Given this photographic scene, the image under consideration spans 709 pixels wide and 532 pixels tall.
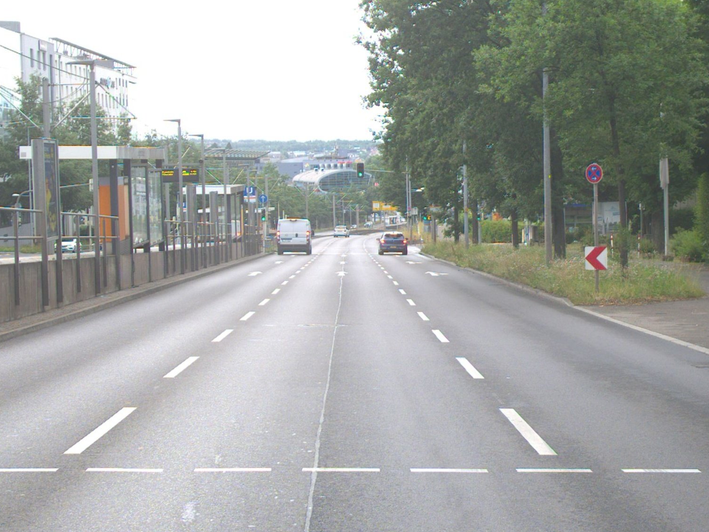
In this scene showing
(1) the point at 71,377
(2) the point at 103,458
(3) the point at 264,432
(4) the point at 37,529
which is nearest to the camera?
(4) the point at 37,529

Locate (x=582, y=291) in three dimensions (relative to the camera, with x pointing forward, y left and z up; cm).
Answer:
(3553, -504, -57)

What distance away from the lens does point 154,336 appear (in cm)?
2416

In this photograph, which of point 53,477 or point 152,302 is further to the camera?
point 152,302

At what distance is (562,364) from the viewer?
19.6 metres

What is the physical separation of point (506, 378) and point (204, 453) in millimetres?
6408

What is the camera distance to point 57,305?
29156 millimetres

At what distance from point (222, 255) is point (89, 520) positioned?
5337 centimetres

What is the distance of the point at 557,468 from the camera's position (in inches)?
429

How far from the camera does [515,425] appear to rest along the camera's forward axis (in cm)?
1317

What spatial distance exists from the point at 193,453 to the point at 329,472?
1436mm

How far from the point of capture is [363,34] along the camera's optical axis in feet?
157

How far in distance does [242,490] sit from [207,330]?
51.9 ft

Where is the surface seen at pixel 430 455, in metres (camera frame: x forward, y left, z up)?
(11.43, -0.54, -1.34)

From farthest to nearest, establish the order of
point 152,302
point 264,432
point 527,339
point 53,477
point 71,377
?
point 152,302 > point 527,339 > point 71,377 > point 264,432 > point 53,477

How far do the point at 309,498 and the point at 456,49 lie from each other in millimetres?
38130

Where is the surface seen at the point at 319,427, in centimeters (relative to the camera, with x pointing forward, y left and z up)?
(1295, 28, -129)

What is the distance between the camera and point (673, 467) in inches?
435

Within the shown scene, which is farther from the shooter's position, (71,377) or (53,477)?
(71,377)

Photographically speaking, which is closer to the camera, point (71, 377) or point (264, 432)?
point (264, 432)

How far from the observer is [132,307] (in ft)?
108

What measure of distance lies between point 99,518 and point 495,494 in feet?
7.97

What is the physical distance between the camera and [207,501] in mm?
9387
